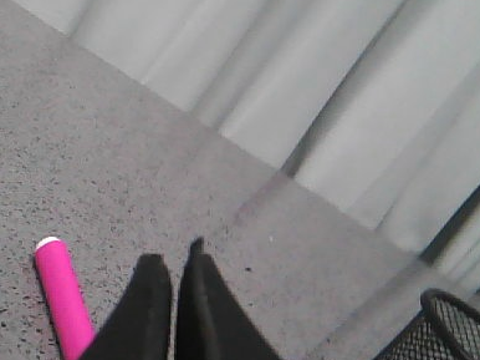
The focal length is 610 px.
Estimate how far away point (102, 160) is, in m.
0.452
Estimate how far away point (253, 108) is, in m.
0.688
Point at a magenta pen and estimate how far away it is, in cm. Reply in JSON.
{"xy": [51, 257], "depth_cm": 29.8}
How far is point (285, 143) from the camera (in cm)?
72.0
